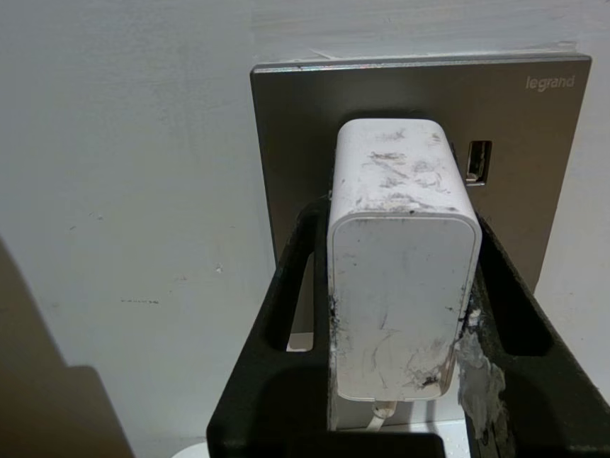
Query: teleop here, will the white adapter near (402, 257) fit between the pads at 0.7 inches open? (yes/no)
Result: no
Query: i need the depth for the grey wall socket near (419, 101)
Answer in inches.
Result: 4.8 inches
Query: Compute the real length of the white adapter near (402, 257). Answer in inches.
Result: 2.8 inches
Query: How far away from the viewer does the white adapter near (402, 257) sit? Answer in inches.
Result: 3.7 inches
